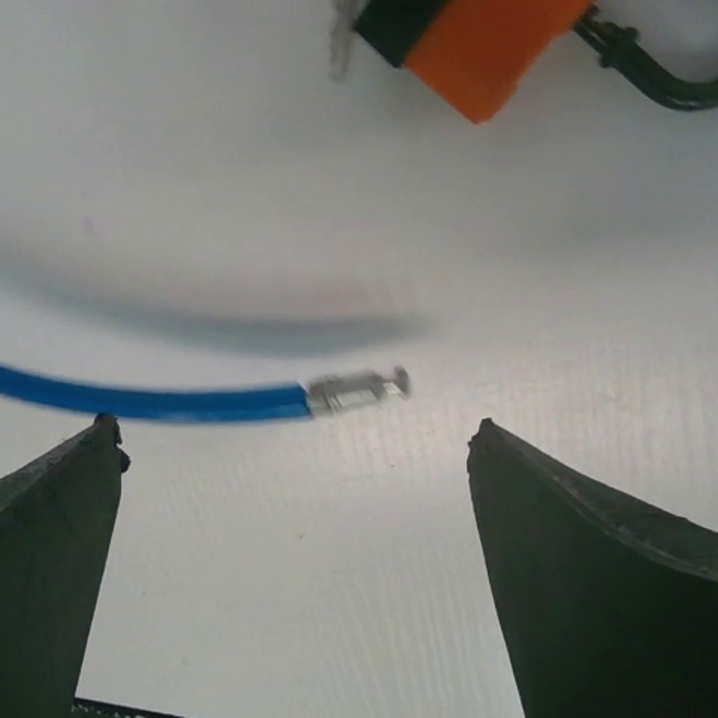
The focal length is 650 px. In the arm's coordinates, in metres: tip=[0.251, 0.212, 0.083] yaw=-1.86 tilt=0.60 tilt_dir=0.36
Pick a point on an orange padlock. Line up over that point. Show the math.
Orange padlock: pixel (467, 44)
Spot straight below the gripper: (385, 323)
Offset right in the image ≈ 0.021 m
Offset up in the image ≈ 0.083 m
Image right, in the arm's axes = (cos(yaw), sin(yaw)) = (cos(-1.86), sin(-1.86)) = (-0.285, -0.958)
Image up, in the arm's axes = (-sin(yaw), cos(yaw)) = (0.958, -0.285)
Move = offset right × image right + offset up × image up = 0.021 × (-0.285, -0.958) + 0.083 × (0.958, -0.285) = (0.074, -0.044) m
Goal = tip + move = (0.251, 0.212) + (0.074, -0.044) = (0.325, 0.168) m
Length of the move = √(0.074² + (-0.044)²) = 0.086 m
Lined up already (within 0.02 m)? 0.086 ≥ 0.02, so no
